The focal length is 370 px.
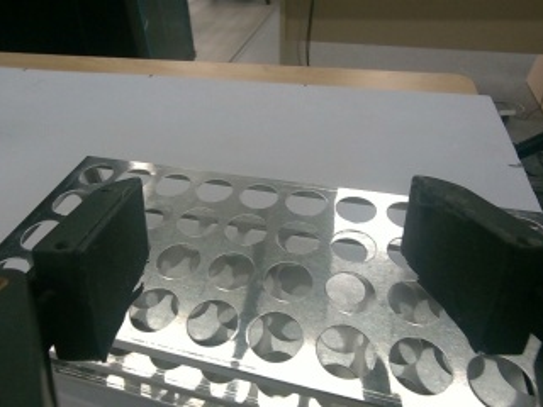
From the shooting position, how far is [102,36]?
1.411 m

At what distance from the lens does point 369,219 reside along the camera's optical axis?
173 mm

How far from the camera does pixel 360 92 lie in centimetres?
42.2

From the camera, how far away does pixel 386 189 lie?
0.297 meters

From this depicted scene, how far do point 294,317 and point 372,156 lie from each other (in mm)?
229

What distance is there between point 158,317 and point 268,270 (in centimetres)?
4.5

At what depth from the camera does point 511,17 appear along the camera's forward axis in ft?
4.295

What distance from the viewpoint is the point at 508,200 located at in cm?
28.5

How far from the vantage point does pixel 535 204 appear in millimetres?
282

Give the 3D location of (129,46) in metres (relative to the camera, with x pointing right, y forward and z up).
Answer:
(-0.594, 1.507, 0.659)

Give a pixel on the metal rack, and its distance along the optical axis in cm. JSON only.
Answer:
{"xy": [263, 280], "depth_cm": 14.4}

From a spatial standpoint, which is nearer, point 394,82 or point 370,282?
point 370,282

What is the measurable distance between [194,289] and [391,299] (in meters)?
0.073

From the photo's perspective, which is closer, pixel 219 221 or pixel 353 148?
pixel 219 221

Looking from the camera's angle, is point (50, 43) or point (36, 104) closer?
point (36, 104)

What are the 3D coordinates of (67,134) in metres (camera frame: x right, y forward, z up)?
(-0.213, 0.371, 0.072)

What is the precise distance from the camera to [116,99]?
16.75 inches

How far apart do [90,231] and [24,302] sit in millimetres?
18
